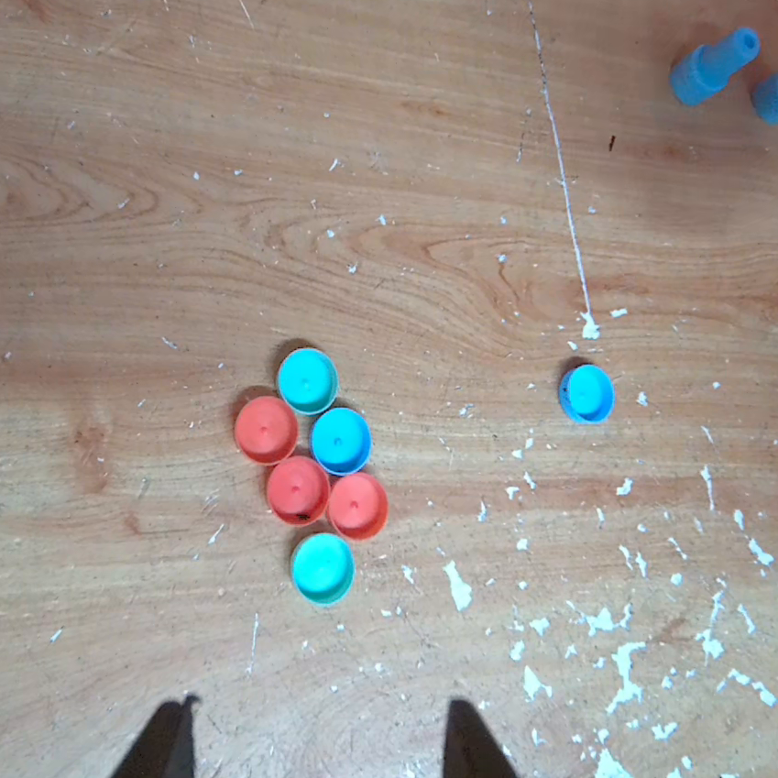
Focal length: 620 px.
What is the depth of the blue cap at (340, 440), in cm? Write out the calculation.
Physical span ≈ 2.7 cm
Edge pixels: (335, 408), (346, 474)
Span in pixels = sqrt((346 - 335)^2 + (474 - 408)^2) = 67 px
Depth = focal length * physical span / span in pixels = 620 * 2.7 / 67 = 25.0 cm
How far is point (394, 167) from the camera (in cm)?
29.5
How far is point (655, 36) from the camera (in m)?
0.355
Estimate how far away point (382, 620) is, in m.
0.262
